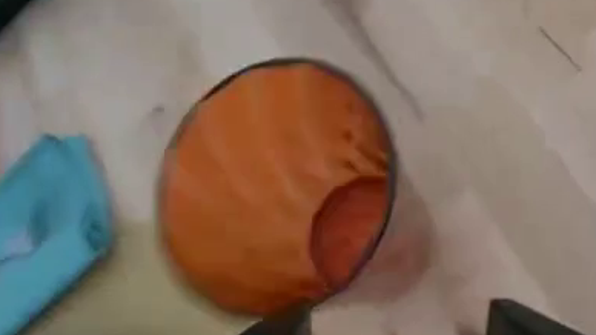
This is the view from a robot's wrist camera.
**Question:** How far away is the silver fork from the hand's fingertips?
A: 662 mm B: 334 mm C: 85 mm D: 168 mm
**Answer:** B

